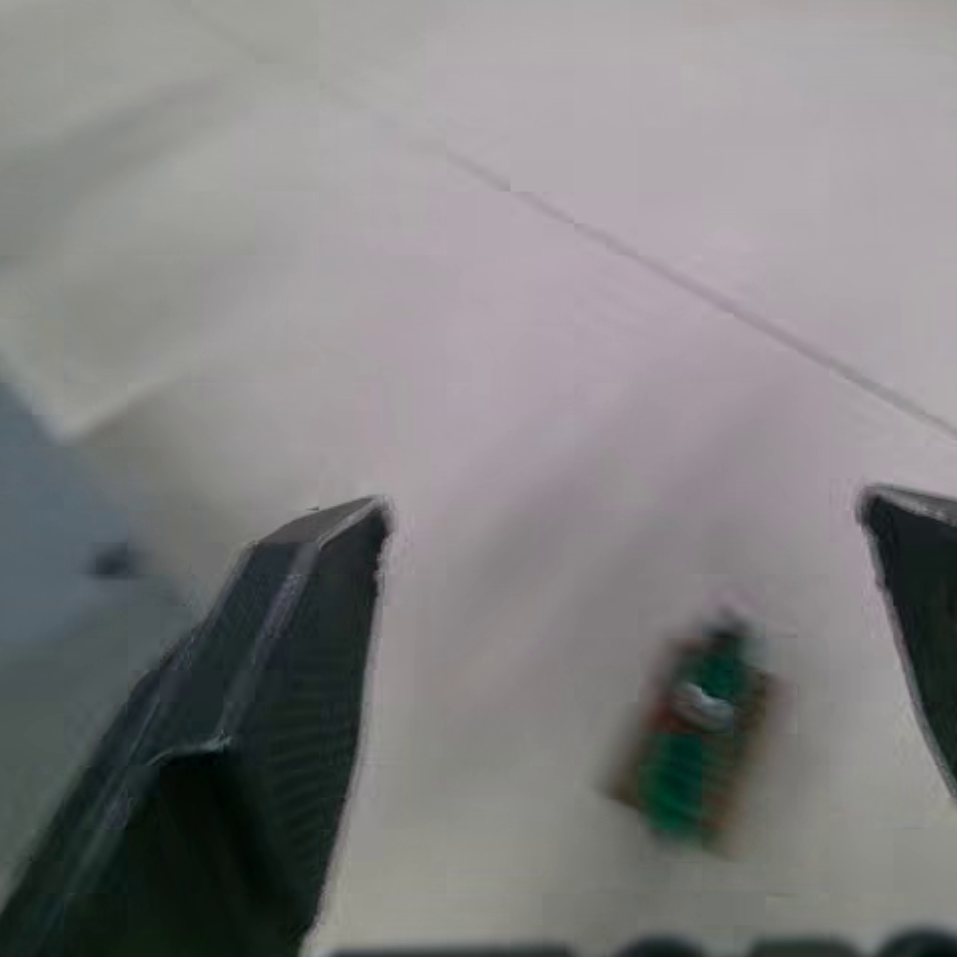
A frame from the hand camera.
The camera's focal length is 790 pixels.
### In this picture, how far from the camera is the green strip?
15.3 centimetres.

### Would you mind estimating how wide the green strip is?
2.1 centimetres.

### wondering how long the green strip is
4.6 centimetres.

